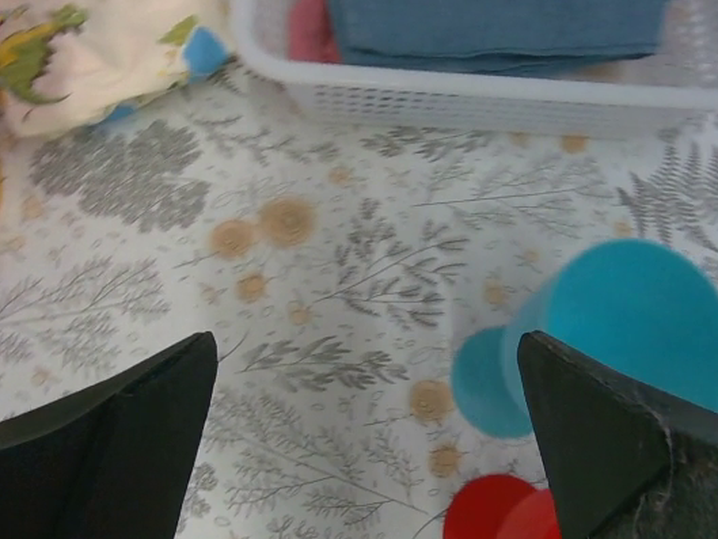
How much more distant than point 64,482 is point 433,526?
Answer: about 251 millimeters
Say whether point 84,367 is located less than 200 millimeters from the camera that shot this. True or false?
Answer: false
Camera distance of point 359,417?
Answer: about 346 millimeters
